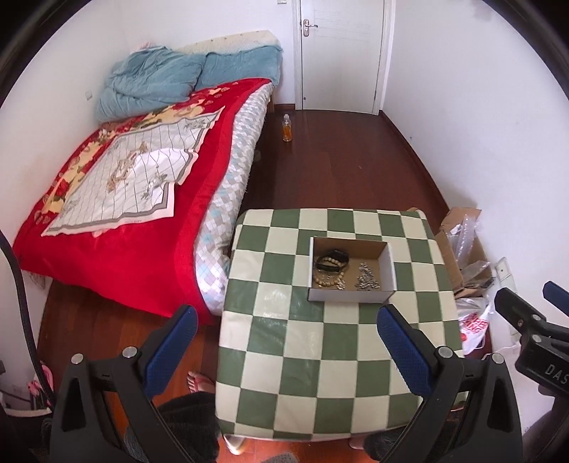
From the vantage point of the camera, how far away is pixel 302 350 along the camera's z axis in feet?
1.281

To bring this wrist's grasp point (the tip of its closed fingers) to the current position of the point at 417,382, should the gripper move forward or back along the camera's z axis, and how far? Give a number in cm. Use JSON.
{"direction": "back", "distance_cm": 6.8}

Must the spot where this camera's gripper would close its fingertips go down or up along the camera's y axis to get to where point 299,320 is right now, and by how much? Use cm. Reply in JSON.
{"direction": "down", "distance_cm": 12.7}

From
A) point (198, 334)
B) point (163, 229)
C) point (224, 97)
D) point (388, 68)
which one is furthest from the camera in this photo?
point (388, 68)

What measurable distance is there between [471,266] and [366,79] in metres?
1.968

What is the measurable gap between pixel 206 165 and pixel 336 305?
602 mm

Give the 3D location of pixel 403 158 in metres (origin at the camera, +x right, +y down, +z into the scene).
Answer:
(0.947, -0.669, 1.488)

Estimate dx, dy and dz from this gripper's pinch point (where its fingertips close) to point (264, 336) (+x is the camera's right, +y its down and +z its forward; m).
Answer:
(-0.043, 0.157, 0.279)

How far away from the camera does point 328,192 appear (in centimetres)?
126.3

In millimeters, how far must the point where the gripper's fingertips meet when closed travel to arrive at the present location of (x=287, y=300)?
335

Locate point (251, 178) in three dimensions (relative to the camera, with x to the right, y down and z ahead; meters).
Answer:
(-0.219, -0.401, 1.348)

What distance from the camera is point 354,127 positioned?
1.770 m

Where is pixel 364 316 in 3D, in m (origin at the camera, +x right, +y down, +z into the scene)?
(0.166, 0.158, 0.424)

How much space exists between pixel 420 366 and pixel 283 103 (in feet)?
7.979

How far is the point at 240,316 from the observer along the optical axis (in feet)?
1.424

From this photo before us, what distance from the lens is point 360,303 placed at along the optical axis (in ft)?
1.441

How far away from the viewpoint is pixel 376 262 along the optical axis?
494mm

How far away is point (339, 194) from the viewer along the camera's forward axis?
125.2cm

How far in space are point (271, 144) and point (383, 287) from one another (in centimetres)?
147.9

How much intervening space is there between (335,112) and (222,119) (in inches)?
62.80

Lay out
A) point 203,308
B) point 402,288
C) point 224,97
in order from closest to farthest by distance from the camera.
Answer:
point 402,288
point 203,308
point 224,97

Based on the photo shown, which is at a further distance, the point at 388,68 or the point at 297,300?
the point at 388,68

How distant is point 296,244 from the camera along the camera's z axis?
1.748 feet

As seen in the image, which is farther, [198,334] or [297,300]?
[198,334]

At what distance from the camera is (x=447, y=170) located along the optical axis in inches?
40.64

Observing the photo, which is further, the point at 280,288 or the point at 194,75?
the point at 194,75

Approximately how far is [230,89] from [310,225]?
1339 millimetres
